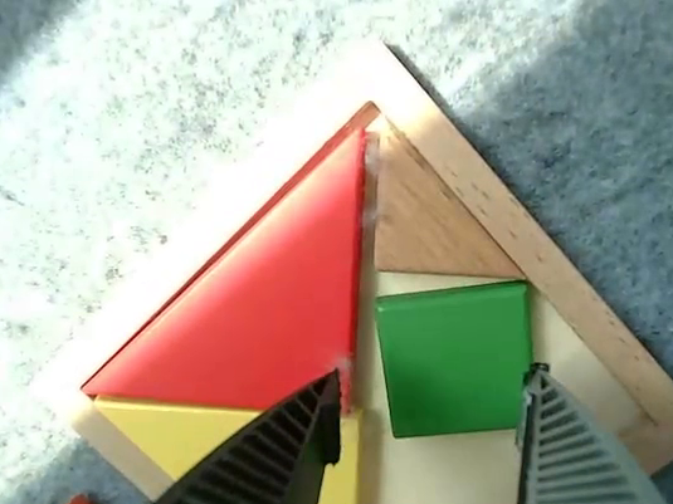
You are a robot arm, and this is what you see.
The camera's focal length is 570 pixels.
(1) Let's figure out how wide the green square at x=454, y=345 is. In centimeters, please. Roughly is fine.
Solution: 3 centimeters
